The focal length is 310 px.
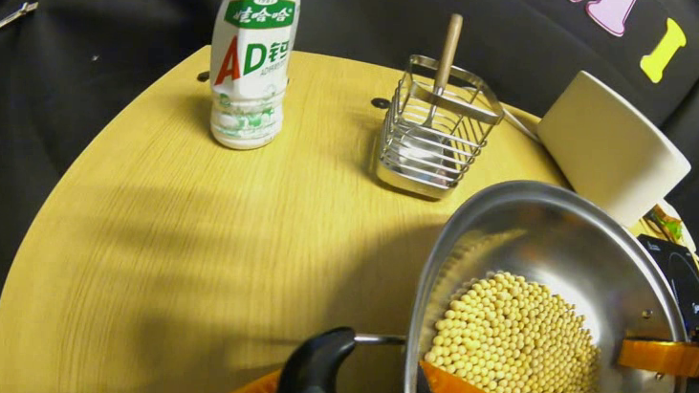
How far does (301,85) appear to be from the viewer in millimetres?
365

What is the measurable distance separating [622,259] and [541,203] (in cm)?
11.2

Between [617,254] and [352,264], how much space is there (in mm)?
233

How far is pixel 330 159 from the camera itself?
26.7 centimetres

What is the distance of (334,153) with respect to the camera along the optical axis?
275 millimetres

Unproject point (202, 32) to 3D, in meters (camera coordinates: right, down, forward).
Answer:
(-0.249, -0.323, 0.406)

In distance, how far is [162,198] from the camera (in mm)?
194

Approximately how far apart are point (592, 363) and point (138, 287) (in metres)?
0.347

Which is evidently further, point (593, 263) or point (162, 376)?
point (593, 263)

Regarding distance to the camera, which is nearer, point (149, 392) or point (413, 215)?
point (149, 392)

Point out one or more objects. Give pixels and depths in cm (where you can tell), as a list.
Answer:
- steel pot (563, 243): 20.8 cm
- white appliance (611, 147): 28.6 cm
- wire basket (434, 129)
- white drink bottle (252, 52): 18.5 cm
- black induction cooktop (674, 272)
- wooden table (181, 243): 17.4 cm

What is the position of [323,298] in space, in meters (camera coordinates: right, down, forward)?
(-0.016, 0.069, 0.172)

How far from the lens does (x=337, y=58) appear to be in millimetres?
471

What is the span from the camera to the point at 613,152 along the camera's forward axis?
0.926ft

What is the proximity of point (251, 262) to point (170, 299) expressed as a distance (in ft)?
0.189

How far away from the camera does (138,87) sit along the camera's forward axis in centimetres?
43.8

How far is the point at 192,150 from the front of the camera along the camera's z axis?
237 millimetres

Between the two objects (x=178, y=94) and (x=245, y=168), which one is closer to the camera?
(x=245, y=168)
